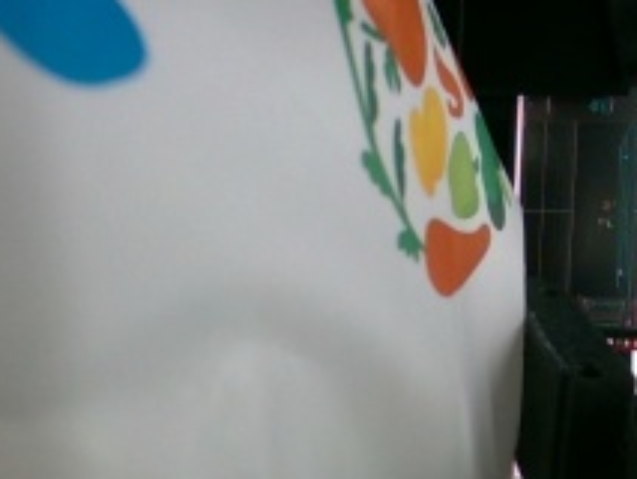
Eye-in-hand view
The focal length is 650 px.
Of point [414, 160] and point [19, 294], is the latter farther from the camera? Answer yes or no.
no

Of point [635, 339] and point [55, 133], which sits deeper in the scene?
point [635, 339]

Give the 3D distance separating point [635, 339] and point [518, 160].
approximately 60.9 cm

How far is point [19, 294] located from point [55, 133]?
approximately 1.2 cm

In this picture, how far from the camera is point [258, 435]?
approximately 6.1 cm

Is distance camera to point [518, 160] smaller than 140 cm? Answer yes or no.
no

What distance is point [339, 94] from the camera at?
approximately 7.4 cm

